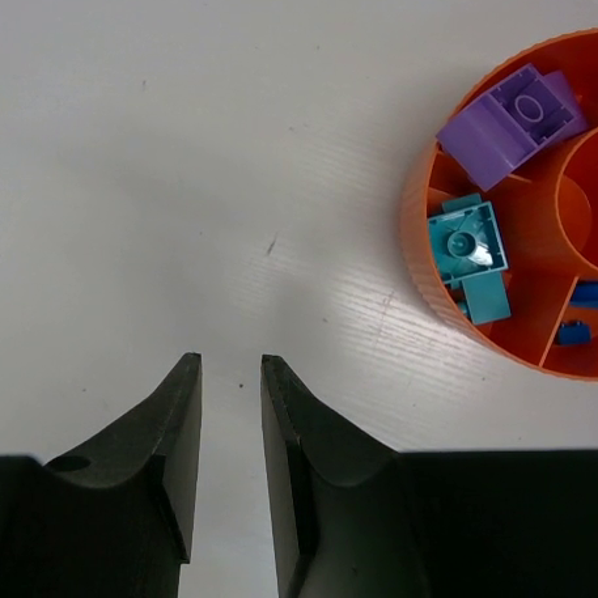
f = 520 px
fingertip-nearest of the small blue lego near [463, 234], the orange round container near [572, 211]: the small blue lego
